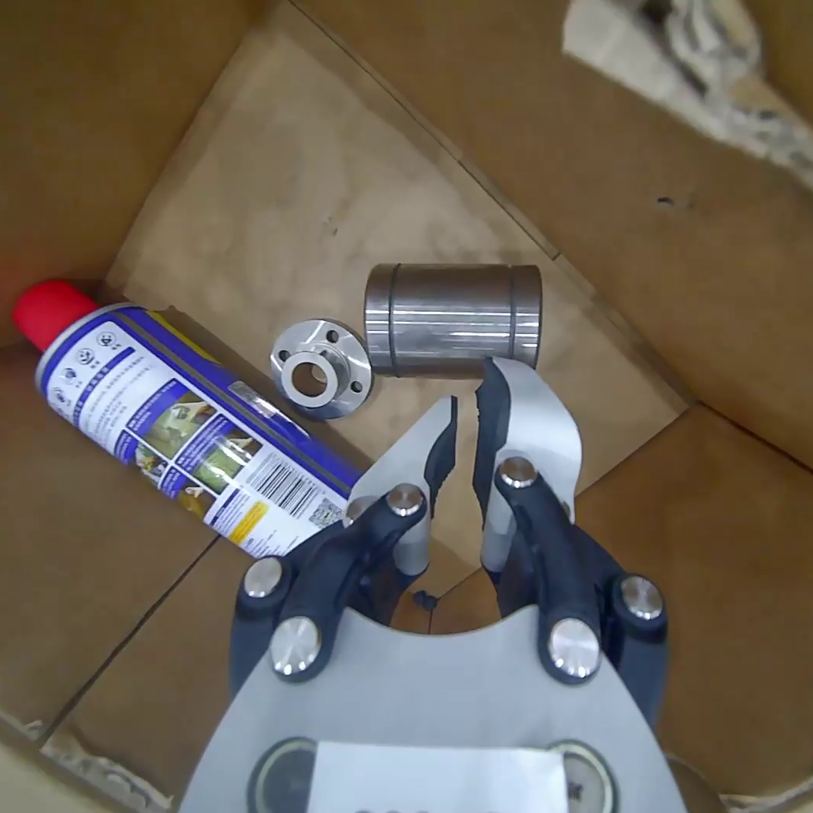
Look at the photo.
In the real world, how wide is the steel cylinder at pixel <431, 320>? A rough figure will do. 4 cm
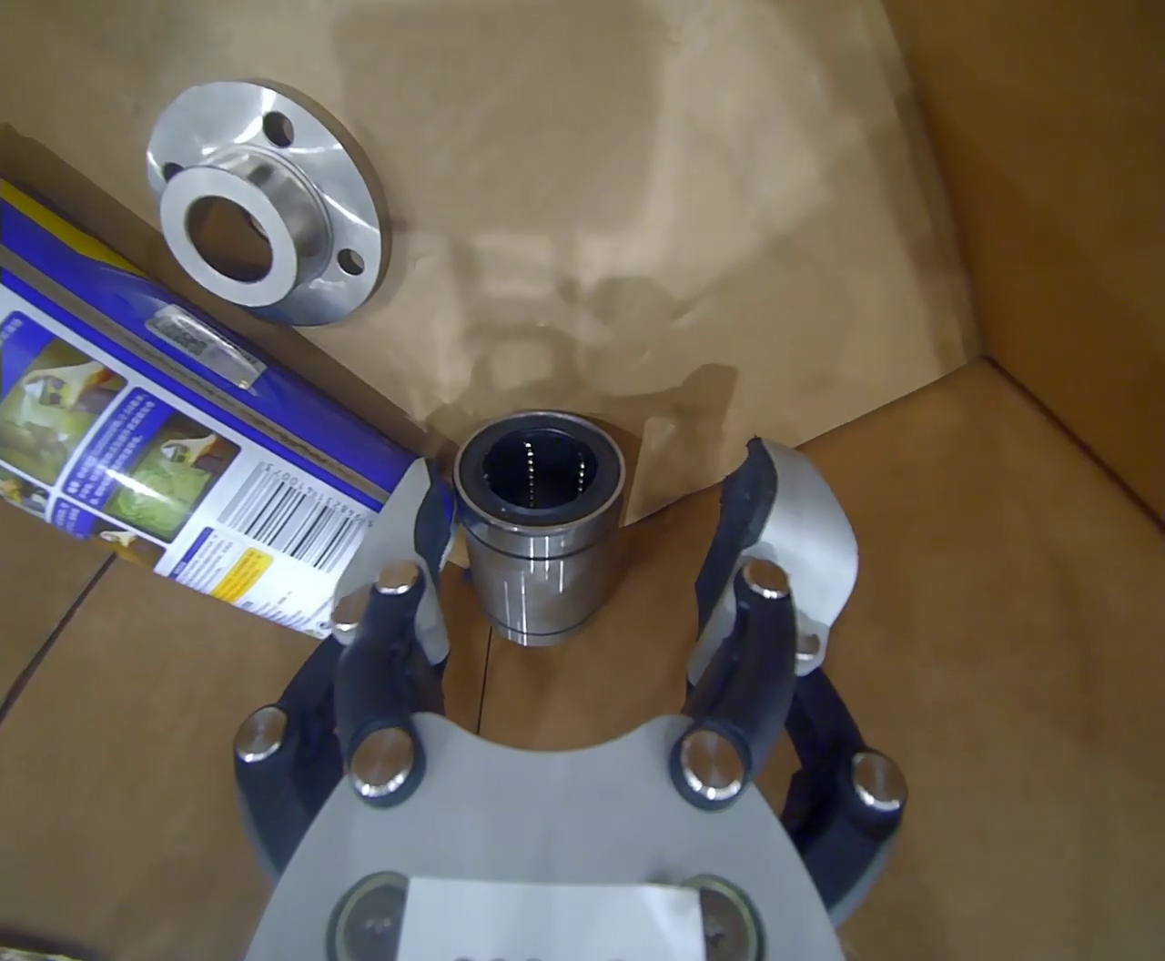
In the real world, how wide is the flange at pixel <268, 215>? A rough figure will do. 5 cm
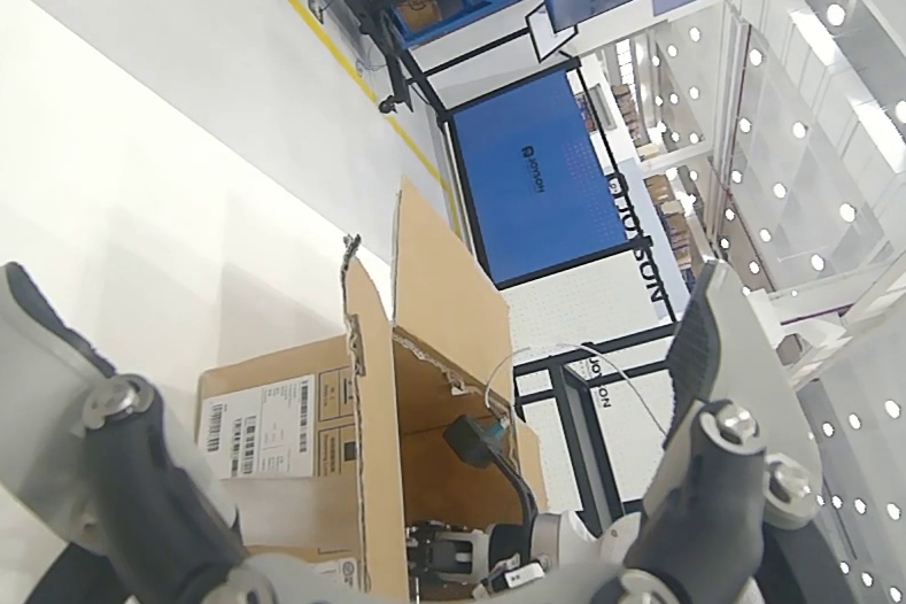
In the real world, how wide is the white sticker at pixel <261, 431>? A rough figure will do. 6 cm
